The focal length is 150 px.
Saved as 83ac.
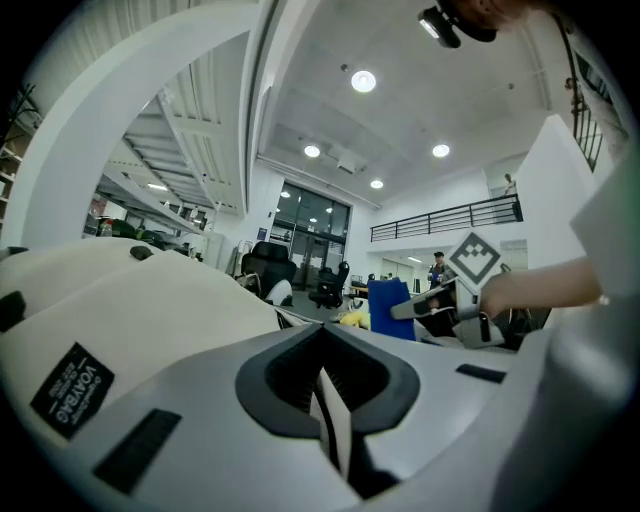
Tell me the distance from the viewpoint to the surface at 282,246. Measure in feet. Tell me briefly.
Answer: Approximately 4.7ft.
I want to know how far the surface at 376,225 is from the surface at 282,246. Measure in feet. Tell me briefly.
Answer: Roughly 20.6ft in a straight line.
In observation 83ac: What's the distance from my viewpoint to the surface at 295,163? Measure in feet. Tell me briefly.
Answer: Its depth is about 18.2ft.
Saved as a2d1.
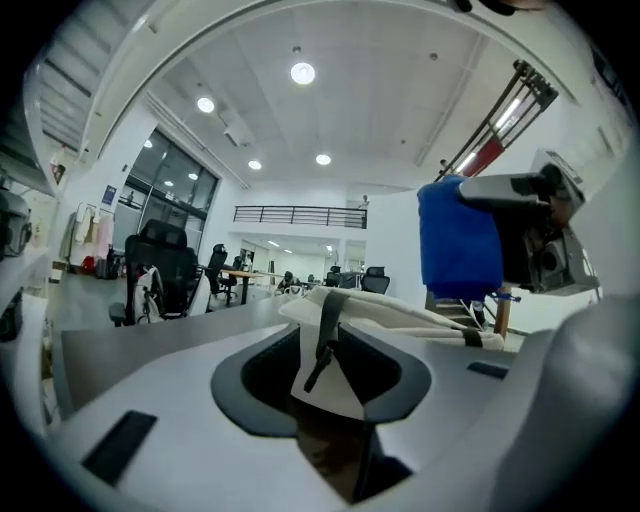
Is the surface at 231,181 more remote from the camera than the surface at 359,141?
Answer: yes
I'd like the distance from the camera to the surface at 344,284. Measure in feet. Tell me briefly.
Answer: Roughly 10.1ft.
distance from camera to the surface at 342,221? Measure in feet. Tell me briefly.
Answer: I'd estimate 18.9ft.
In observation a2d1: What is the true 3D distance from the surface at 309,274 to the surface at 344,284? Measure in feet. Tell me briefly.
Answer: The distance is about 15.7ft.
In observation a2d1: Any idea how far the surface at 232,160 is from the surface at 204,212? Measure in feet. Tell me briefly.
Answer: Around 8.1ft, point to point.
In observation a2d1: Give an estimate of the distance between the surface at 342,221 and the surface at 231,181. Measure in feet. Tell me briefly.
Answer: Close to 16.9ft.
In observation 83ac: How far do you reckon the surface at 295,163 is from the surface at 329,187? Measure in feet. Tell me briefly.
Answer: 5.8ft or so.
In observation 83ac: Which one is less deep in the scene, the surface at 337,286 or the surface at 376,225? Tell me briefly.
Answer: The surface at 337,286.
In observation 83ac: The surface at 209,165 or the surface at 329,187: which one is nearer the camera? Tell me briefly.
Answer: The closer one is the surface at 209,165.
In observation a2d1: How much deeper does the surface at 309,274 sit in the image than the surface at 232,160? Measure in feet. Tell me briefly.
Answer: 8.2ft, approximately.
